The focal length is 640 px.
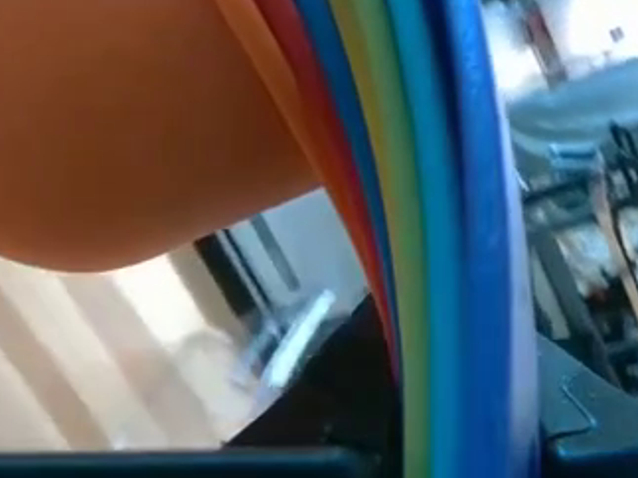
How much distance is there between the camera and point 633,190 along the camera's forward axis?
3.365 meters

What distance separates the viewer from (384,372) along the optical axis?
74 mm

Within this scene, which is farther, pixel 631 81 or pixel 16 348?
pixel 631 81

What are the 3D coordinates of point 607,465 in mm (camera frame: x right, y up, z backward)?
(22, -17, -48)

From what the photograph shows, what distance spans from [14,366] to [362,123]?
0.269m

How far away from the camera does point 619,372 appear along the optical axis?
357.2cm

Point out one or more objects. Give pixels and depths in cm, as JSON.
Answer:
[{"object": "orange bowl", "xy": [18, 48], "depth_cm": 7.1}]

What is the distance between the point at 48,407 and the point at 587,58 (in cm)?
405.0

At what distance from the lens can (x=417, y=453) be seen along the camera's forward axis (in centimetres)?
6.1

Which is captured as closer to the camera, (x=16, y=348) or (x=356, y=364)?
(x=356, y=364)

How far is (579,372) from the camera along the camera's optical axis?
0.240 ft

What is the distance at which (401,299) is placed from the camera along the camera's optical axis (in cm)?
6.6

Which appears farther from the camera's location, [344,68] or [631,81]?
[631,81]

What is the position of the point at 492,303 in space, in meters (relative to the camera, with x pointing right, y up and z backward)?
(0.017, -0.006, -0.062)

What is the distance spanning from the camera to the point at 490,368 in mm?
61

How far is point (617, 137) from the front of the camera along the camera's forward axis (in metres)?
3.721

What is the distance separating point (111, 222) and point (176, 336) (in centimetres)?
30.2

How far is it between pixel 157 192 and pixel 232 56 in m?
0.021
